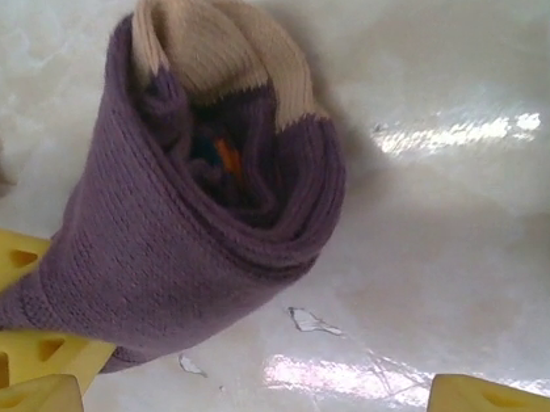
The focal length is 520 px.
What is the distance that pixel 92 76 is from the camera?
0.576ft

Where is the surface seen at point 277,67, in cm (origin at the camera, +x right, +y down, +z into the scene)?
(0.1, -3.4, 12.6)

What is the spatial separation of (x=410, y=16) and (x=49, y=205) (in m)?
0.15

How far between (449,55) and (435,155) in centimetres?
2.3

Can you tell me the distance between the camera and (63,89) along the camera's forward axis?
183 millimetres

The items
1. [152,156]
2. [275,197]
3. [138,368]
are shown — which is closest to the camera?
[152,156]

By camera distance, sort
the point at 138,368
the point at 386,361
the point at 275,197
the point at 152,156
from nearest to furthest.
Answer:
the point at 152,156 → the point at 275,197 → the point at 386,361 → the point at 138,368

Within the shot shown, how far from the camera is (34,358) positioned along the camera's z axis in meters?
0.11

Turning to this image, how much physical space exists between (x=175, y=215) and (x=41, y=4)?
0.13m

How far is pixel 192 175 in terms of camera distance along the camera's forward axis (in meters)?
0.11

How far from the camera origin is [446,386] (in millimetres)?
86

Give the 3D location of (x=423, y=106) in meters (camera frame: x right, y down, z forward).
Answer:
(0.035, -0.024, 0.125)

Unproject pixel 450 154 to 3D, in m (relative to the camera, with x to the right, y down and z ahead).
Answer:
(0.042, -0.012, 0.124)

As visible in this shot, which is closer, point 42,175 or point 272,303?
point 272,303

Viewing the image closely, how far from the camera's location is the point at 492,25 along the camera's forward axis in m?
0.12

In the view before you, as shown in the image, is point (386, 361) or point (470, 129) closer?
point (470, 129)

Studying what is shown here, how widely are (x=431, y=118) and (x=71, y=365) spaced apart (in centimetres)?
10.3

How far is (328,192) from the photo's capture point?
0.12m

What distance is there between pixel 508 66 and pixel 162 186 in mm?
79

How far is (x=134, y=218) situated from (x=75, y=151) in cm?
10.2

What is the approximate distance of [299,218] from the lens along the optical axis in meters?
0.11

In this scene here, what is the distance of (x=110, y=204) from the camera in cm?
10.0
